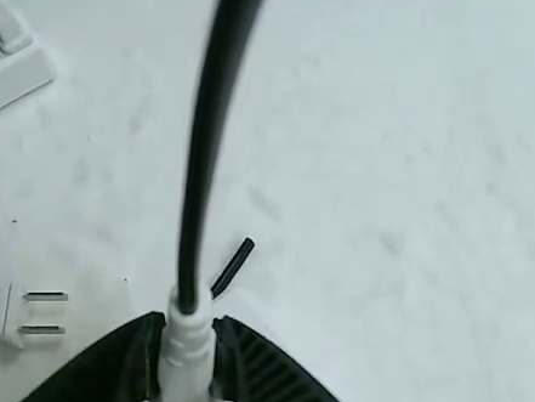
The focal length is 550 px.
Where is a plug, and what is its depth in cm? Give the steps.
Location: (180, 389)
Edge pixels: (160, 357), (214, 365)
Size in the image = sqrt((214 - 160)**2 + (365 - 357)**2) = 55 px
True size ~ 1.3 cm
Distance = focal length * true size / size in the image = 550 * 1.3 / 55 = 13.0 cm
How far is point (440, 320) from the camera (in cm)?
18.4
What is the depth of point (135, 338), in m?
0.126
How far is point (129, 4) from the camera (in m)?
0.265
